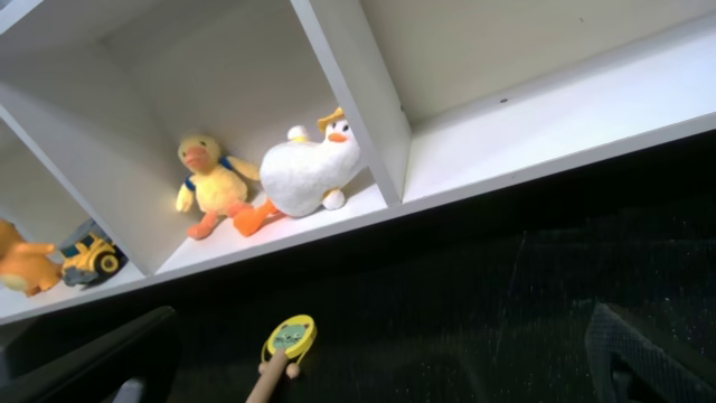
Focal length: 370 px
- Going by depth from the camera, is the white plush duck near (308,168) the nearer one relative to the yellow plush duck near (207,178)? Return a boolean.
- True
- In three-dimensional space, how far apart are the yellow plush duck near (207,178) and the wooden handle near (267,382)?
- 259 mm
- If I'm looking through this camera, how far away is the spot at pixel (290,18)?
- 399 mm
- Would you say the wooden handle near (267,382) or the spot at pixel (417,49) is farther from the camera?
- The spot at pixel (417,49)
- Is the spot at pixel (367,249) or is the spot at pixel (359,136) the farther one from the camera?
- The spot at pixel (367,249)
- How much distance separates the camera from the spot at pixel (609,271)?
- 275 mm
